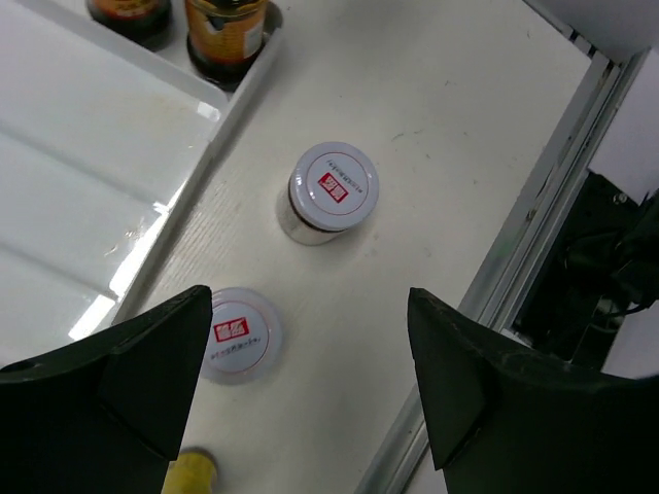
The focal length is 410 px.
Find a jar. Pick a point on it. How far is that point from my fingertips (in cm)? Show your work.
Where the fingertips would meet: pixel (307, 296), depth ≈ 14.9 cm
Jar: pixel (331, 195), depth ≈ 27.5 cm
Forward = object depth − fingertip depth = 27.5 − 14.9 = 12.6 cm
Right of the fingertips ≈ 1.2 cm
Down from the fingertips ≈ -5.5 cm
Distance = √(forward² + right² + down²) = √(12.6² + 1.2² + (-5.5)²) = 13.8 cm
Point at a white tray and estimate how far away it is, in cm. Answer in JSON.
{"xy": [113, 131], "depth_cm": 33.4}
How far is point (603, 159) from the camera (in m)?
0.448
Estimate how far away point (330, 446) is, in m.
0.350
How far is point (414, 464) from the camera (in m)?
0.365
